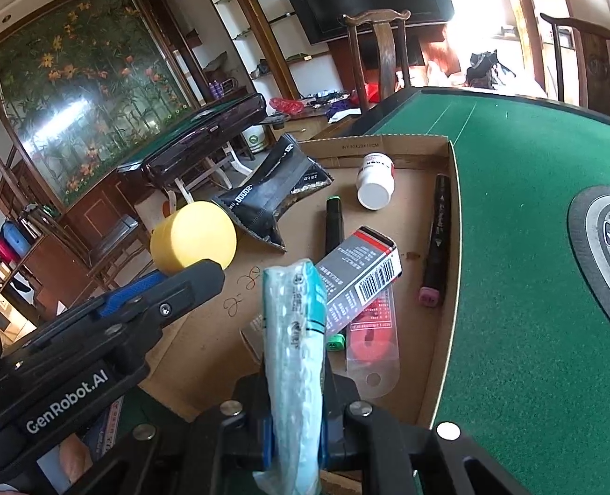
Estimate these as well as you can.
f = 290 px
From the viewpoint of this photo, pixel (225,427) is 0.07 m away.
From the lens, pixel (393,404) is about 0.13 m away.
The estimated distance from pixel (393,404) to pixel (255,467) is 0.09 m.
Measured point to point, pixel (294,115) and pixel (225,427) are 2.59 m apart.
Pixel (67,185) has a depth from the camera of 1.93 m.
In this photo, of pixel (116,230) and pixel (125,92), the one closer to the camera is pixel (116,230).
The distance from the camera to pixel (255,467) is 0.06 m.
